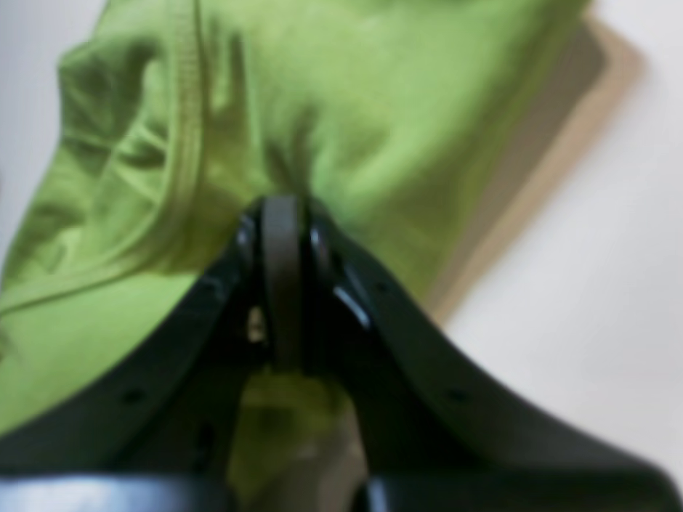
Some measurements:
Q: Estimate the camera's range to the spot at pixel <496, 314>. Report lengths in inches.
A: 4.1 in.
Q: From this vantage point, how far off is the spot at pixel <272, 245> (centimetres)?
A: 9.2 cm.
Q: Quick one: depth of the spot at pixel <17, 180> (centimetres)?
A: 23.2 cm.
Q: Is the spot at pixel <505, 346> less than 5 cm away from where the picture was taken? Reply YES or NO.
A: NO.
